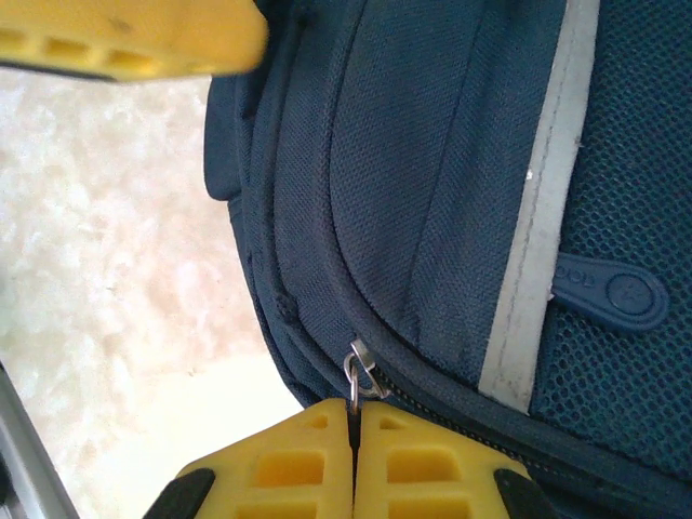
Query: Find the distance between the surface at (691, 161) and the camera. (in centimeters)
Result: Approx. 9.5 centimeters
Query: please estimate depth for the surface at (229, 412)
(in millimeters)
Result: Approx. 198 millimeters
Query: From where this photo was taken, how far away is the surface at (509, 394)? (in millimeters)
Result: Approx. 88 millimeters
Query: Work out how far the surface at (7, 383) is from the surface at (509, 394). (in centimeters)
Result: Approx. 26.7 centimeters
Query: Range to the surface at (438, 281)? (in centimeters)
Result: Approx. 9.8 centimeters
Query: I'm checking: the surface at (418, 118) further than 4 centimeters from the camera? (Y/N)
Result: Y
